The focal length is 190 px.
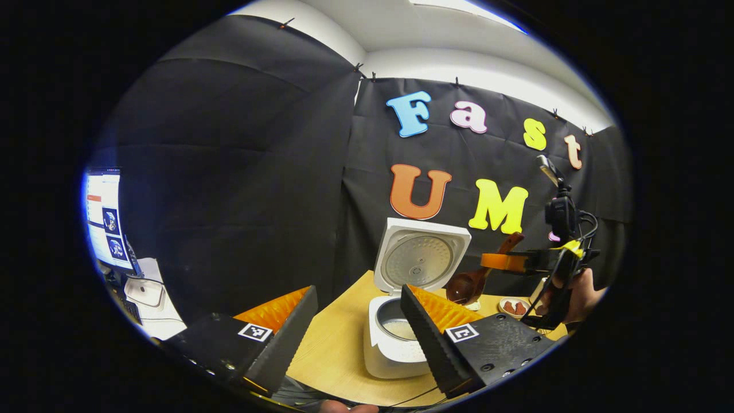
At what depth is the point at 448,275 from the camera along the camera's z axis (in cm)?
43.0

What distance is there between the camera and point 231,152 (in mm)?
486

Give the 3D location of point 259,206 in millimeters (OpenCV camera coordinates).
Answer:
(-409, -10, 624)

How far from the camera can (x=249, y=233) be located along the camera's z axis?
0.602 meters

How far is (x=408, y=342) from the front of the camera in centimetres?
25.6

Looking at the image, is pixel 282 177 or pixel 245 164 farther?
pixel 282 177

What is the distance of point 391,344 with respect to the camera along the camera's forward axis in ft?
0.824

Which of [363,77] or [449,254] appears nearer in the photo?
[449,254]

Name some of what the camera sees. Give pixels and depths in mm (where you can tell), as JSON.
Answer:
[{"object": "rice cooker", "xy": [395, 338], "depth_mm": 270}, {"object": "wooden table", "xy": [338, 355]}, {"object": "wooden spoon", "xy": [473, 281]}]

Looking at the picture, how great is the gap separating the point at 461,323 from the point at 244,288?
32.31 inches

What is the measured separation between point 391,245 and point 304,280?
0.688 meters

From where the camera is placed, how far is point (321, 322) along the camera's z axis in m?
0.412

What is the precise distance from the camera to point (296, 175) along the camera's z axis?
745mm

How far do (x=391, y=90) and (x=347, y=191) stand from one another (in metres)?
0.785

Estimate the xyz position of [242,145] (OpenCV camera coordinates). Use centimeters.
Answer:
(-44.1, -25.7, 51.1)

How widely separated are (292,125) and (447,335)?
0.840m

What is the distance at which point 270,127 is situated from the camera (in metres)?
0.583

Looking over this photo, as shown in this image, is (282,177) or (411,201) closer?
(282,177)
